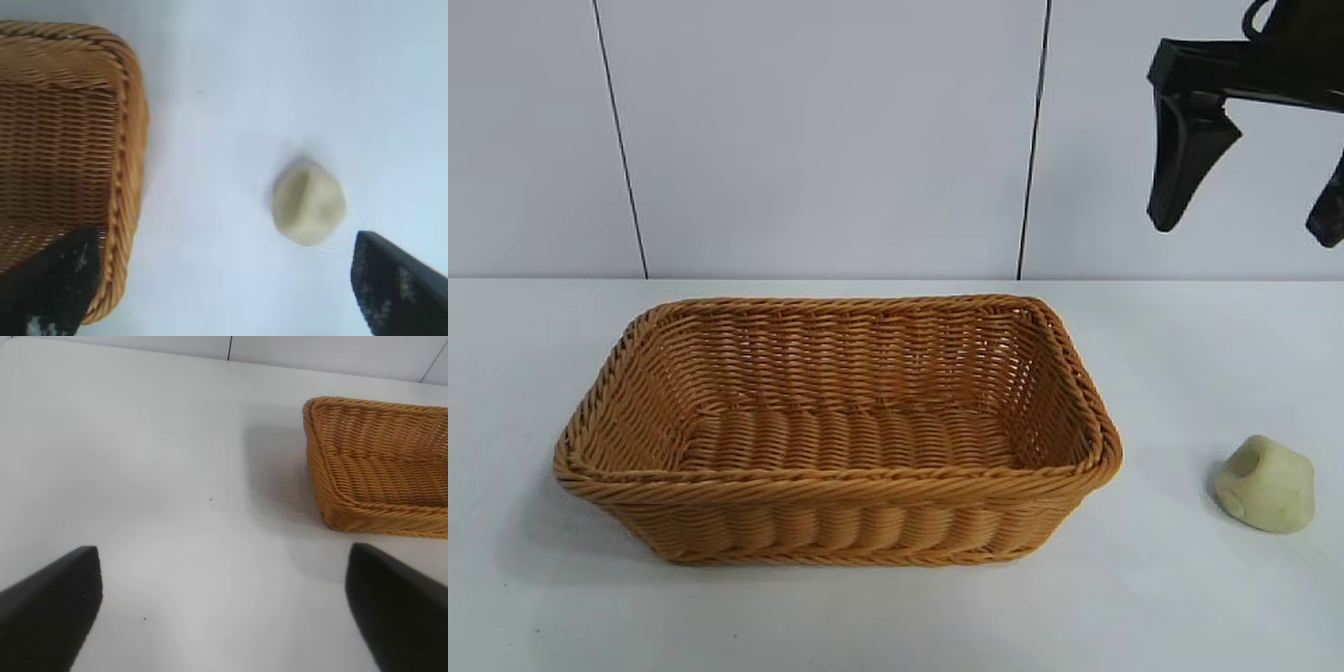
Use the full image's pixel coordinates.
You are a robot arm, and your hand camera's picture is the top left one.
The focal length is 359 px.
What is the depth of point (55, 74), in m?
0.29
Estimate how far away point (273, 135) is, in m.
0.30
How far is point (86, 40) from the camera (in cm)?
21.8
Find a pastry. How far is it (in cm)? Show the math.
Location: (308, 203)
Opposite edges: (280, 231), (334, 178)
Apparent span = sqrt((334 - 280)^2 + (231 - 178)^2) = 76 px
Actual span: about 6.3 cm
Depth = focal length * actual span / apparent span = 359 * 6.3 / 76 = 29.8 cm
